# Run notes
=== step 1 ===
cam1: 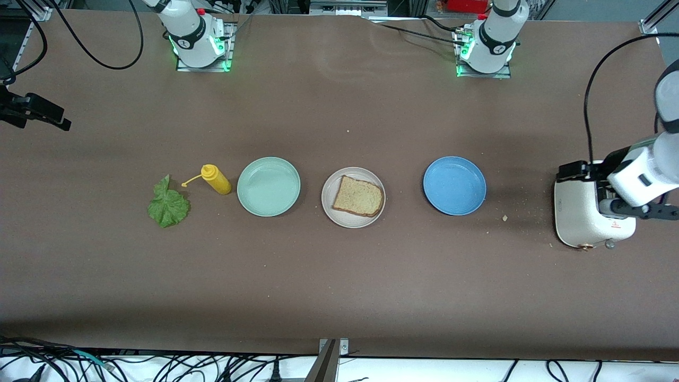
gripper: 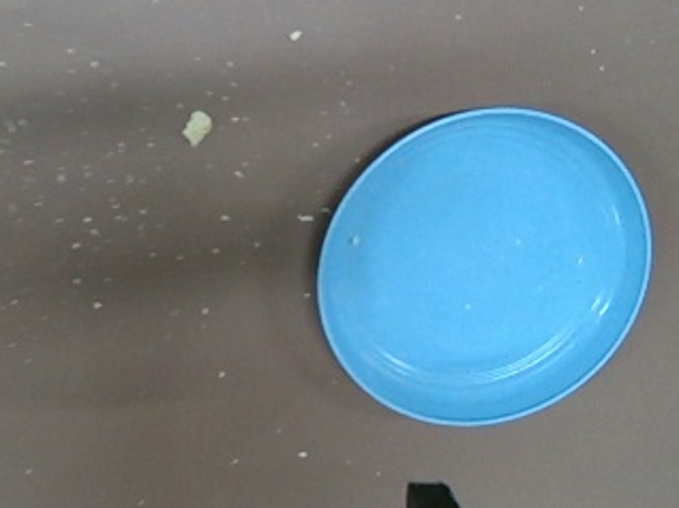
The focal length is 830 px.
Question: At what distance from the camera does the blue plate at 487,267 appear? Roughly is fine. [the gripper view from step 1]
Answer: 503 millimetres.

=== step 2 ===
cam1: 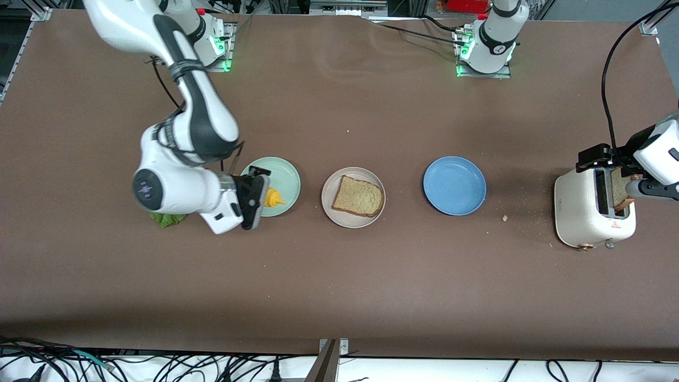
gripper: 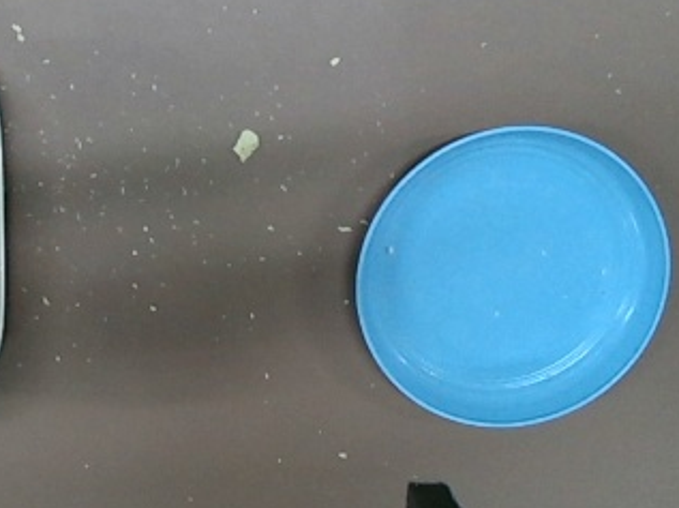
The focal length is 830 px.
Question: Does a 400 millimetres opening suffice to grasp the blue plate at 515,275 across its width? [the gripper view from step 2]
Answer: Yes.

